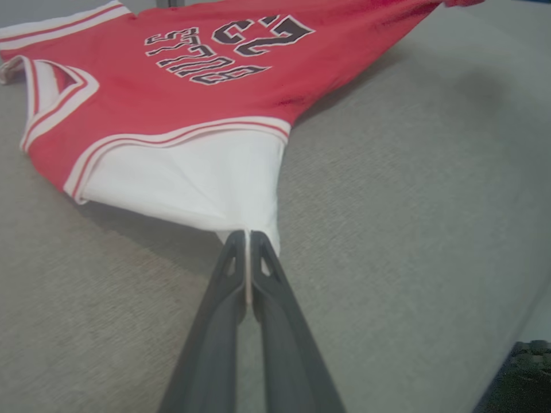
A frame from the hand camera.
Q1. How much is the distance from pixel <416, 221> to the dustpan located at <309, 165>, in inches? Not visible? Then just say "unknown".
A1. unknown

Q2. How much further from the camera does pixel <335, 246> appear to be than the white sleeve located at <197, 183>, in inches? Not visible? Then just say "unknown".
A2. Approximately 2 in.

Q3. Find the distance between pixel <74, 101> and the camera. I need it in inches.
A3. About 8 in.

